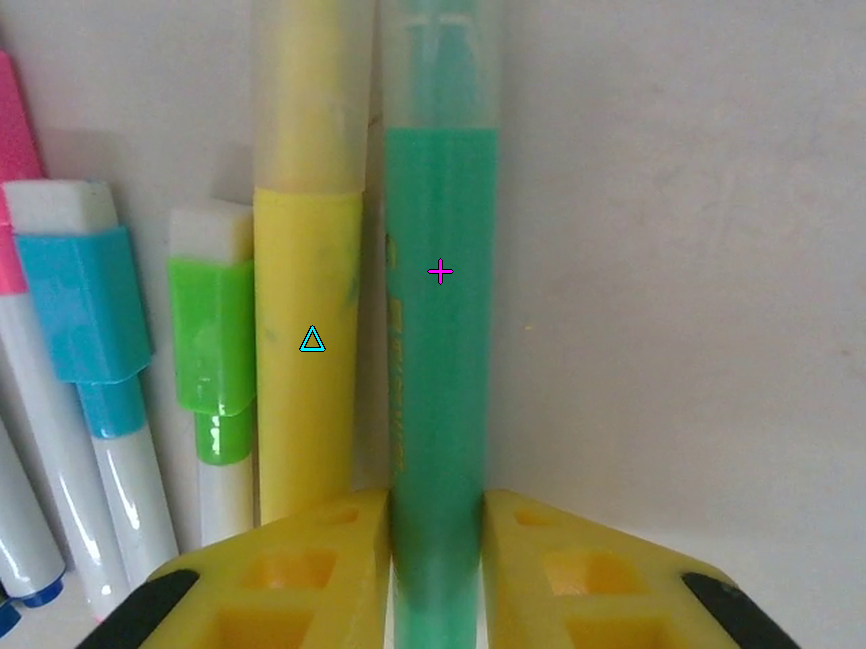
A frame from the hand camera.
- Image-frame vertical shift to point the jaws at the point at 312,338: Up.
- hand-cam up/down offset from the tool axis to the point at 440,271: Up by 48 millimetres.
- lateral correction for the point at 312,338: Left.
